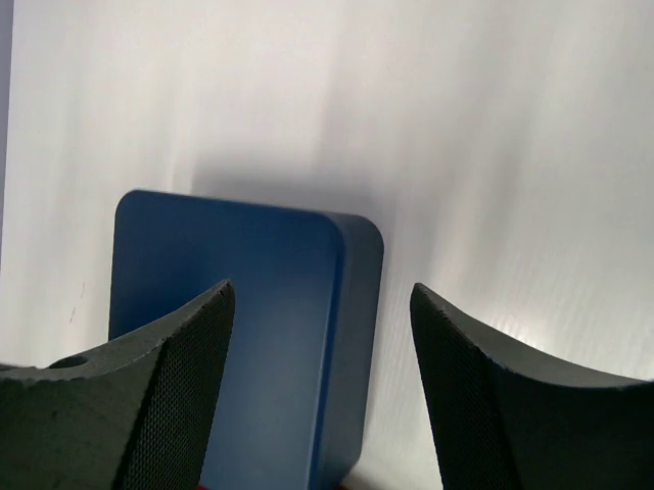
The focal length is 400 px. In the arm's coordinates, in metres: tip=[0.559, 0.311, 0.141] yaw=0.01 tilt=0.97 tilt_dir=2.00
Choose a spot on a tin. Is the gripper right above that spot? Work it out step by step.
Tin: pixel (245, 327)
Where the gripper would land: (418, 271)
Gap right in the picture ≈ -0.083 m
Gap up in the picture ≈ -0.033 m
Picture right, in the arm's axes = (cos(yaw), sin(yaw)) = (cos(0.01), sin(0.01)) = (1.000, 0.010)
Picture up, in the arm's axes = (-sin(yaw), cos(yaw)) = (-0.010, 1.000)
Move = gap right × picture right + gap up × picture up = -0.083 × (1.000, 0.010) + (-0.033) × (-0.010, 1.000) = (-0.083, -0.034) m
New position = tip + move = (0.559, 0.311) + (-0.083, -0.034) = (0.476, 0.277) m
Length of the move = √((-0.083)² + (-0.034)²) = 0.090 m
Lined up (within 0.02 m)? 0.090 ≥ 0.02, so no
